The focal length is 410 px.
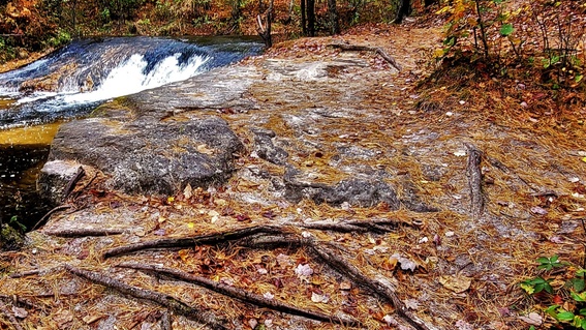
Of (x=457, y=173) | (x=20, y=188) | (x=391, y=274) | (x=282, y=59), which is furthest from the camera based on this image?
(x=282, y=59)

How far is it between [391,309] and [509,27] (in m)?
3.79

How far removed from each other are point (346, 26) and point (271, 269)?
15137 mm

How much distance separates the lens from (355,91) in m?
6.94

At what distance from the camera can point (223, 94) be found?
665cm

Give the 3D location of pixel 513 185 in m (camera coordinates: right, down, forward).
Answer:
(1.79, 0.19, 3.78)

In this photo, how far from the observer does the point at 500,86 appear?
5.46 m

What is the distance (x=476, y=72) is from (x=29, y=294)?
18.3 ft

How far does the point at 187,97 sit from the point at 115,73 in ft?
25.0

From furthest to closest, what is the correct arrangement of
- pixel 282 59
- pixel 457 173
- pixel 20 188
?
1. pixel 282 59
2. pixel 20 188
3. pixel 457 173

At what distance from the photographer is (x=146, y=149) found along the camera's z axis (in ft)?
13.7

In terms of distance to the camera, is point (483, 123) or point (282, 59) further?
point (282, 59)

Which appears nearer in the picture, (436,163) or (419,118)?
(436,163)

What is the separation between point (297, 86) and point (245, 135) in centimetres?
274

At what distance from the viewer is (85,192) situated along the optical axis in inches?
149

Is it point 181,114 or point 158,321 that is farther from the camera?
point 181,114

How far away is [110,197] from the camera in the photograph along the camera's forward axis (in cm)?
374

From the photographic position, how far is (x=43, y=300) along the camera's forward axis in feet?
7.77

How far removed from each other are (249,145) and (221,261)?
6.41 feet

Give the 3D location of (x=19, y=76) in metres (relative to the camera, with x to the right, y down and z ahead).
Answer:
(-9.17, -2.98, 12.81)

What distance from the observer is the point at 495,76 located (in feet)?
18.5

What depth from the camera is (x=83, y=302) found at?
2.40 meters

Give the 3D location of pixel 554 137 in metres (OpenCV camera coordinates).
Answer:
(2.49, -0.24, 4.53)
